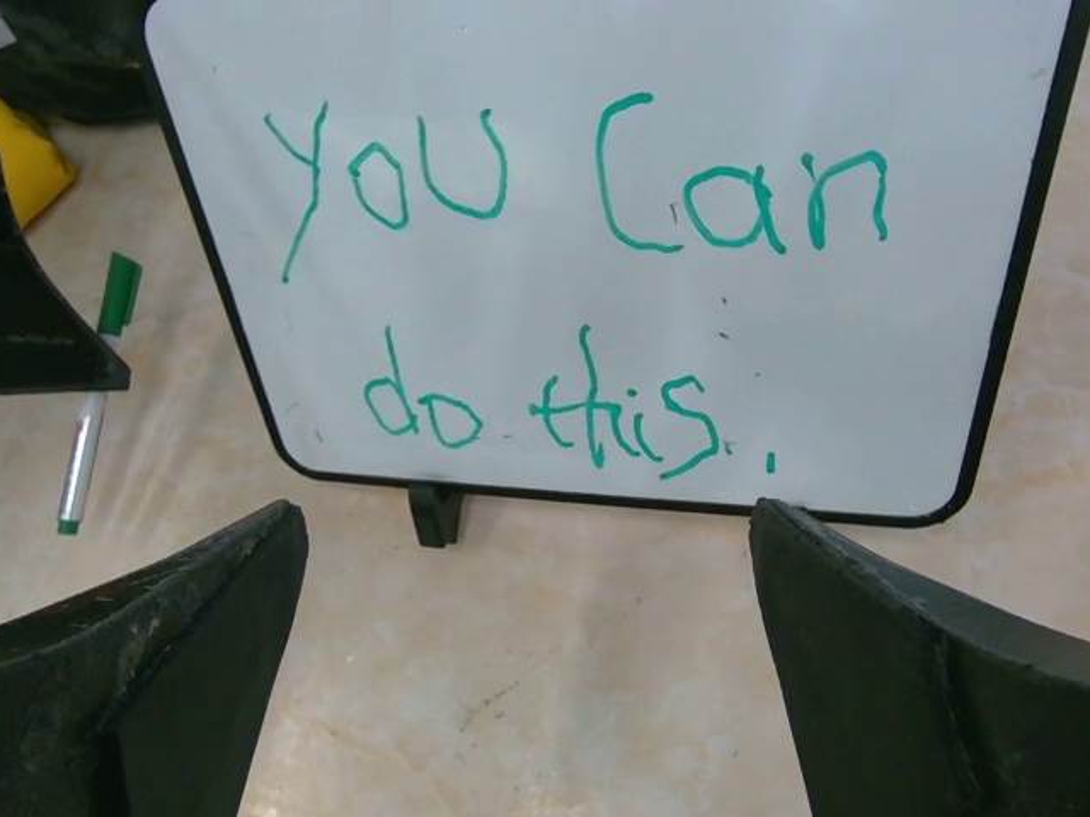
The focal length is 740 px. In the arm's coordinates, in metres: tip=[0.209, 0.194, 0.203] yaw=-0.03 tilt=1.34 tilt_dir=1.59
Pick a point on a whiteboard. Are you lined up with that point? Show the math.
Whiteboard: at (620, 234)
Going straight down, the gripper lands at: (625, 656)
Error right in the image ≈ 0.017 m
Error up in the image ≈ 0.121 m
Image right, in the arm's axes = (cos(yaw), sin(yaw)) = (cos(-0.03), sin(-0.03)) = (1.000, -0.030)
Image up, in the arm's axes = (-sin(yaw), cos(yaw)) = (0.030, 1.000)
Move = error right × image right + error up × image up = 0.017 × (1.000, -0.030) + 0.121 × (0.030, 1.000) = (0.021, 0.120) m
Goal = tip + move = (0.209, 0.194) + (0.021, 0.120) = (0.230, 0.314) m
Length of the move = √(0.021² + 0.120²) = 0.122 m
Lined up (within 0.02 m)? 0.122 ≥ 0.02, so no
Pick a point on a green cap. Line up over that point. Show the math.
Green cap: at (125, 273)
Going straight down, the gripper lands at: (625, 656)
Error right in the image ≈ -0.233 m
Error up in the image ≈ 0.178 m
Image right, in the arm's axes = (cos(yaw), sin(yaw)) = (cos(-0.03), sin(-0.03)) = (1.000, -0.030)
Image up, in the arm's axes = (-sin(yaw), cos(yaw)) = (0.030, 1.000)
Move = error right × image right + error up × image up = -0.233 × (1.000, -0.030) + 0.178 × (0.030, 1.000) = (-0.228, 0.185) m
Goal = tip + move = (0.209, 0.194) + (-0.228, 0.185) = (-0.019, 0.379) m
Length of the move = √((-0.228)² + 0.185²) = 0.294 m
Lined up already (within 0.02 m)? 0.294 ≥ 0.02, so no
